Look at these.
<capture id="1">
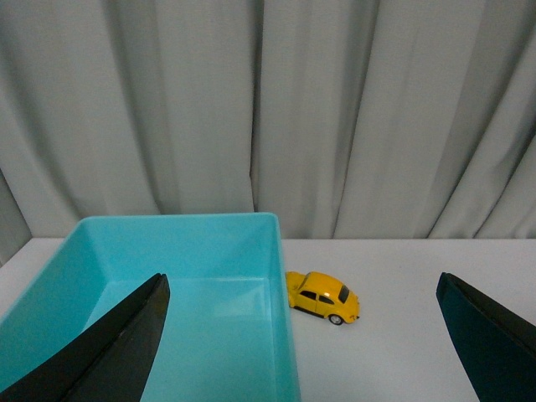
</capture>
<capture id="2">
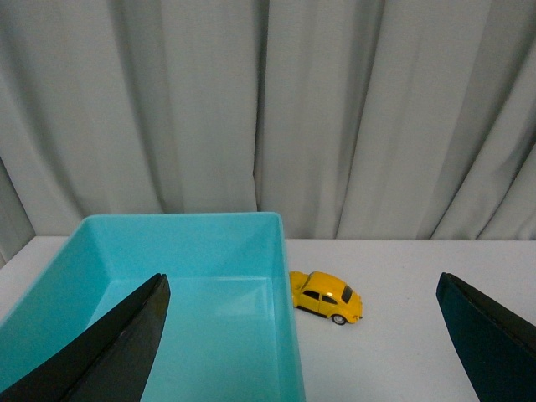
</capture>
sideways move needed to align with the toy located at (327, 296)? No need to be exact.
Right: 6 cm

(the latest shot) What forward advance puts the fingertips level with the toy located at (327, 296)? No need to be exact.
20 cm

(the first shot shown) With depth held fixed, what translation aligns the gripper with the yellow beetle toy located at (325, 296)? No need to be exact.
Right: 6 cm, down: 22 cm

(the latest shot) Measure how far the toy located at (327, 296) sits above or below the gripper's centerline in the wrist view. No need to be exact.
Down: 22 cm

